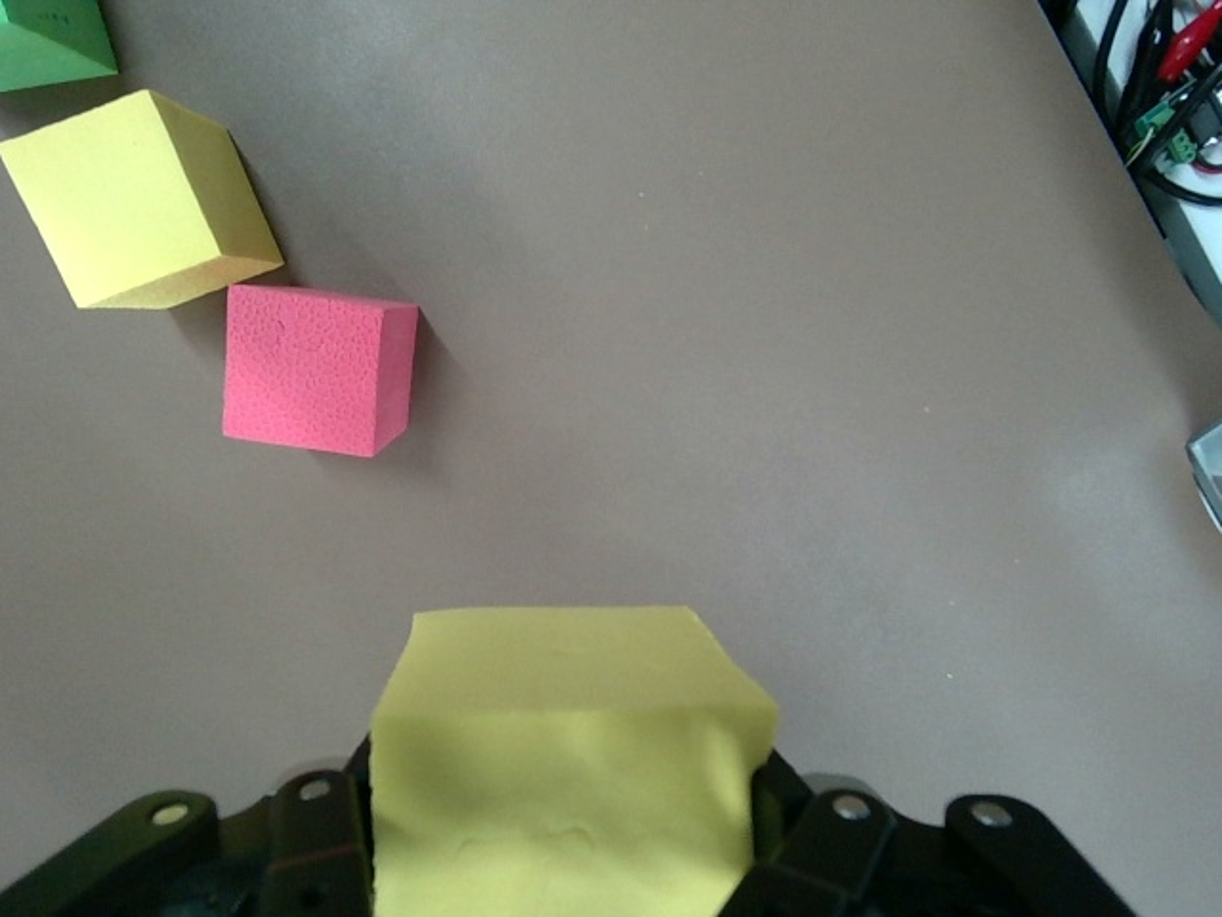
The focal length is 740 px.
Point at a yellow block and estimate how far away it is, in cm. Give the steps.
Location: (138, 195)
Endpoints: (44, 241), (240, 166)
Span in the image = sqrt((240 - 44)^2 + (241 - 166)^2) = 210 px
Real span ≈ 8.0 cm
Distance from the camera = focal length * real span / span in the image = 740 * 8.0 / 210 = 28.2 cm
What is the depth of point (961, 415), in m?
0.37
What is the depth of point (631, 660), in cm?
13.3
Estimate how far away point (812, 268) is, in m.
0.35
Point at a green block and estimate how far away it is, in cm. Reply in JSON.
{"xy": [52, 39], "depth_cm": 27.8}
